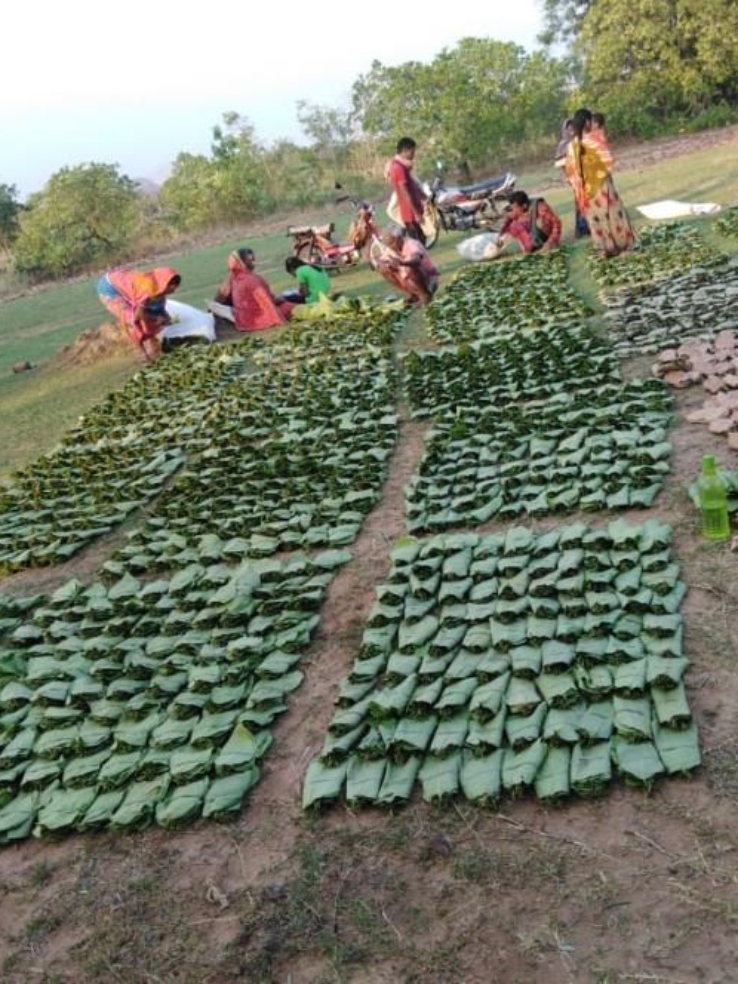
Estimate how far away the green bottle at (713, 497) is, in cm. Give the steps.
Edges: (707, 454), (716, 540)
Real size ~ 39.4 cm
Apparent size = sqrt((716 - 707)**2 + (540 - 454)**2) = 86 px
Focal length ~ 820 px
Distance = focal length * real size / apparent size = 820 * 39.4 / 86 = 375.7 cm
